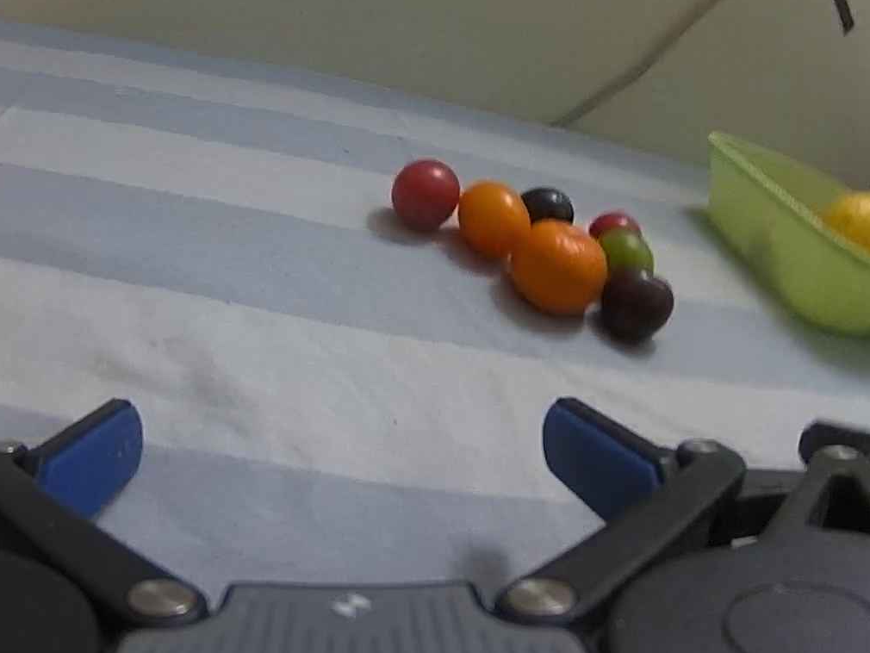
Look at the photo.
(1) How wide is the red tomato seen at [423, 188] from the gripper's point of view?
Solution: 3.0 cm
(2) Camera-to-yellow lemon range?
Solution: 32.8 cm
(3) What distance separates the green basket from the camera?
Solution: 31.3 cm
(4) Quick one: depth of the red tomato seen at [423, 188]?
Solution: 26.5 cm
